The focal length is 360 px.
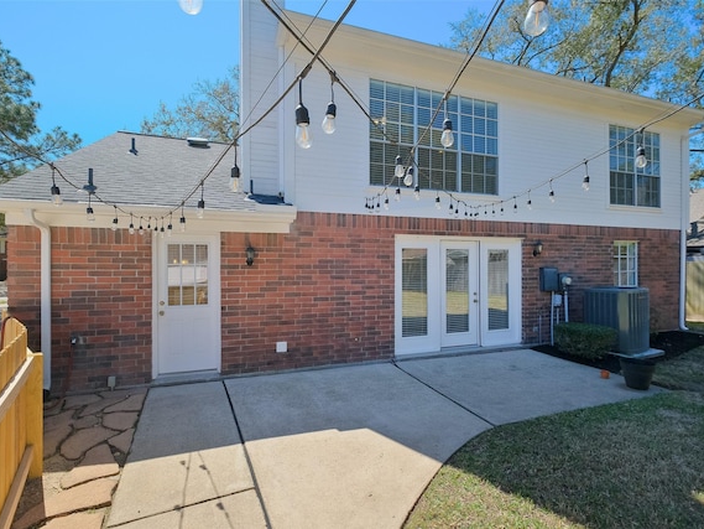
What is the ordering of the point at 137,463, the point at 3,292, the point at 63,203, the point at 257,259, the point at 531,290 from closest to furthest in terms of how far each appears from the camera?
the point at 137,463 → the point at 63,203 → the point at 257,259 → the point at 531,290 → the point at 3,292

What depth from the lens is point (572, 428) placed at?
3.88m

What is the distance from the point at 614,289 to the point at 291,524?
766cm

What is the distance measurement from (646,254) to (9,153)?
1869cm

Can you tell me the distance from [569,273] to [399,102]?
5424 millimetres

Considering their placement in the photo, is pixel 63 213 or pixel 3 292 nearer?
pixel 63 213

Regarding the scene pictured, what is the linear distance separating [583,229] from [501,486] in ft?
23.9

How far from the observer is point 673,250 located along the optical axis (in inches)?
372

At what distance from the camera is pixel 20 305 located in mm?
4647

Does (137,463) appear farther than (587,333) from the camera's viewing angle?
No

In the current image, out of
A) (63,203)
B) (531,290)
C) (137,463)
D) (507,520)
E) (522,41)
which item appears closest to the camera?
(507,520)

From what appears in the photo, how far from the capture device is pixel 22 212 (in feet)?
14.8

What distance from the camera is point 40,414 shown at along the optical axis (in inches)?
120

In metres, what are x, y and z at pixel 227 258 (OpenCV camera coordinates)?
(-1.96, -0.10, 5.57)

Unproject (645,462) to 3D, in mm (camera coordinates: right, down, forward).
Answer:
(2646, 1786, 3210)

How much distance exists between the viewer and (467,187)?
7.24 m

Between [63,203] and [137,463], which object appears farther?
[63,203]

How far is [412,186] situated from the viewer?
6810mm

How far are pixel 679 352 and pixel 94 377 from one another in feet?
35.0

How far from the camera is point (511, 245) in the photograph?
25.2ft

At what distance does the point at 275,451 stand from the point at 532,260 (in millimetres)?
6642

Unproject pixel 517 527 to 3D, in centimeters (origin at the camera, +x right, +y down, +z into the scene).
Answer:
(114, 181, 245)

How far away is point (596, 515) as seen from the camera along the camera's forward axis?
255 centimetres
